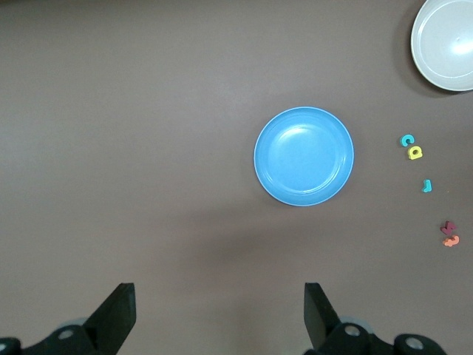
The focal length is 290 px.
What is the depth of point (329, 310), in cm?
11.9
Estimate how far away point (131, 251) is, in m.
0.63
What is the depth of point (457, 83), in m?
0.55
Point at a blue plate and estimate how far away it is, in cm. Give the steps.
Location: (304, 153)
Edge pixels: (254, 156), (353, 156)
Span in pixels = 353 - 254 = 99 px
Actual span ≈ 19.6 cm
Depth = focal length × actual span / span in pixels = 290 × 19.6 / 99 = 57.4 cm
